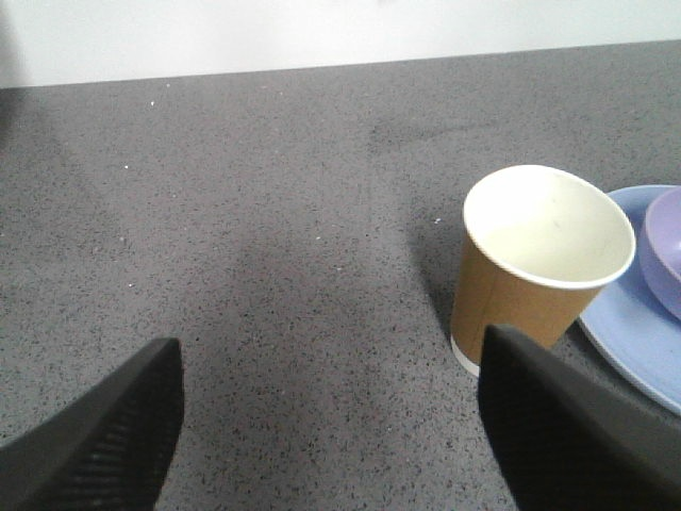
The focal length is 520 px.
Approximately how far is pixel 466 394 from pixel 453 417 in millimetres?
20

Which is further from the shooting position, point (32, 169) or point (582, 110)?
point (582, 110)

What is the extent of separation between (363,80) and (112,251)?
348 mm

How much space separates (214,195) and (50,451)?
424 mm

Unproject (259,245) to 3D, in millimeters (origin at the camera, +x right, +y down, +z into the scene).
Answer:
(-59, 11, 443)

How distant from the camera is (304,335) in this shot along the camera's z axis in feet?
1.251

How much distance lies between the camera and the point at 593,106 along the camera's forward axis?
58.3 cm

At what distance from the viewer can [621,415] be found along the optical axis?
0.080 m

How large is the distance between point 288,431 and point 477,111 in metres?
0.404

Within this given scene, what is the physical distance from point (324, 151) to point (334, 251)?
0.135 m

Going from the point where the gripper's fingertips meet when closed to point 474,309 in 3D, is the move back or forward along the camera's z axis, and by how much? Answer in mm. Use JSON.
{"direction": "forward", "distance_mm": 192}

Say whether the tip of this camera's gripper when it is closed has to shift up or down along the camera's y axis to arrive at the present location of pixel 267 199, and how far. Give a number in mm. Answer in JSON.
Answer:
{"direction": "up", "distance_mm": 60}

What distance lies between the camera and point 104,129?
55.4 cm

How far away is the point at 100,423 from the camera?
7.9 centimetres

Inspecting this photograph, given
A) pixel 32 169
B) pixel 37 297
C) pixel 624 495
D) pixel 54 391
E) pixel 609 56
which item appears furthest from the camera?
pixel 609 56

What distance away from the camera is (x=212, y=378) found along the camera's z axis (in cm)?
35.8

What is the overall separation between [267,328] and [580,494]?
1.050ft

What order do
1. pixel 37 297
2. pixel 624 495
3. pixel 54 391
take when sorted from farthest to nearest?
pixel 37 297
pixel 54 391
pixel 624 495

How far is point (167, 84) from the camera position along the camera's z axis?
0.613 metres

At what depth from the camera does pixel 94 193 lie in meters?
0.488

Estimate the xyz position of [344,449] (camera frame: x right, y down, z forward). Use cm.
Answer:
(1.0, 13.5, 32.4)

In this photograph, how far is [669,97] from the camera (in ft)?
1.961

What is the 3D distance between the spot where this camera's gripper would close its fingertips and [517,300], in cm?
18.6

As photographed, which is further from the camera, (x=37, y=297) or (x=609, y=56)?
(x=609, y=56)

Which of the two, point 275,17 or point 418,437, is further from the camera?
point 275,17

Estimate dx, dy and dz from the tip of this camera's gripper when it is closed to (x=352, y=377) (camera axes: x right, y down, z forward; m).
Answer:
(0.016, 0.070, 0.238)

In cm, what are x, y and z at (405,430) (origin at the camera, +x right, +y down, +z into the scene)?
(4.9, 12.7, 33.3)
